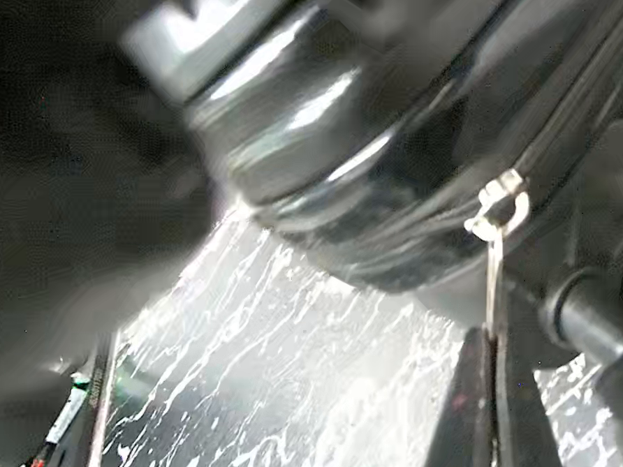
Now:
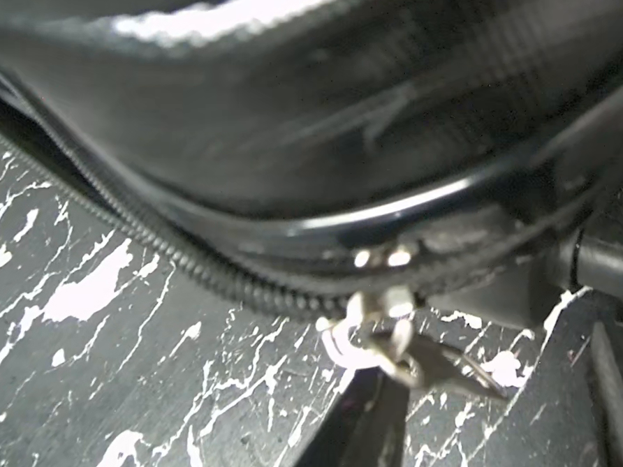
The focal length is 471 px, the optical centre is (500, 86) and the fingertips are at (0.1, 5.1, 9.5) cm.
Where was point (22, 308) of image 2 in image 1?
[316, 282]
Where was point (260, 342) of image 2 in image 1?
[450, 324]
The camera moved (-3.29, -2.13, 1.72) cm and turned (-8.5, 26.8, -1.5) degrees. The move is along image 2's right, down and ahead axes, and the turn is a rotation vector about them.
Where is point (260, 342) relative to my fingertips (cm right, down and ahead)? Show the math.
Same point in image 1: (450, 324)
Lens distortion: small
With the camera's turn undone = (450, 324) rotated by (8.5, -26.8, 1.5) degrees = (202, 270)
Parallax in y = 270 - 342 = -72 px
Pixels from centre = 270 - 86 = 184 px
Depth = (focal length * move down - pixels from centre * move ahead) / parallax = (471 * (-2.13) - 184 * 1.72) / (-72) = (-1003.23 - 316.48) / (-72) = -1319.71 / (-72) = 18.3 cm
Right of the camera ≈ -9.3 cm
Down from the camera ≈ 9.3 cm
From the fingertips = (right, down, depth) - fingertips = (-9.3, 9.3, 18.3) - (0.1, 5.1, 9.5) = (-9.4, 4.2, 8.8) cm
Between the fingers? no
